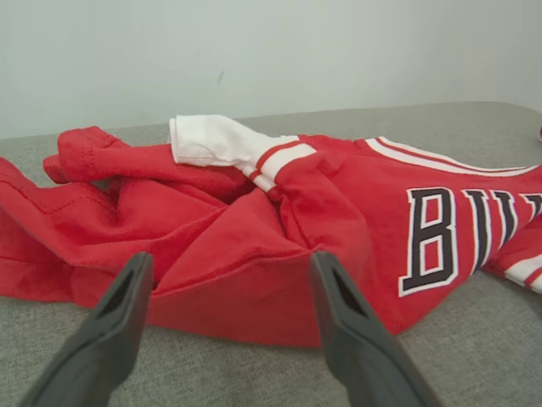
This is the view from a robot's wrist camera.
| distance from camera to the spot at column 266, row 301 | 14.4 cm |
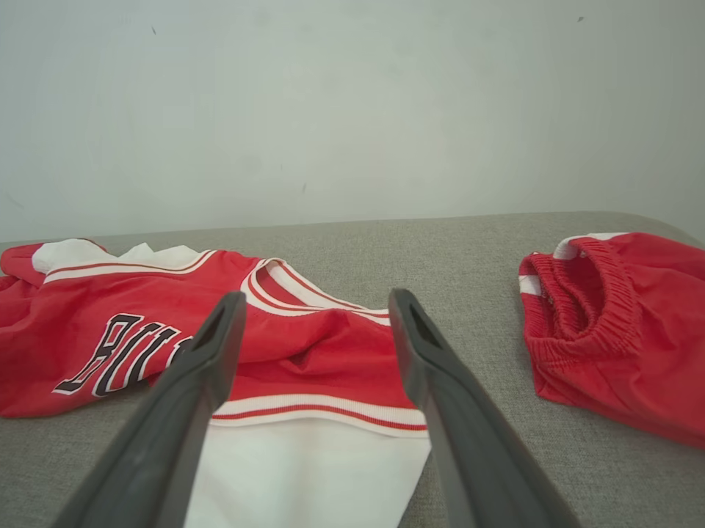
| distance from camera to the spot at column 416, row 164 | 52.2 cm |
